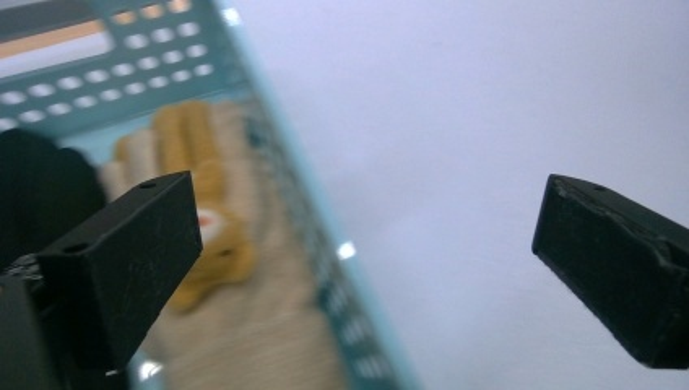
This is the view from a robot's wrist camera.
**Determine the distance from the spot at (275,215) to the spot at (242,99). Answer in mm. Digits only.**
74

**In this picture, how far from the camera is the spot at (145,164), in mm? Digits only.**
198

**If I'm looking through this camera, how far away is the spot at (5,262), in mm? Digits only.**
161

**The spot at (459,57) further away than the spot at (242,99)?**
Yep

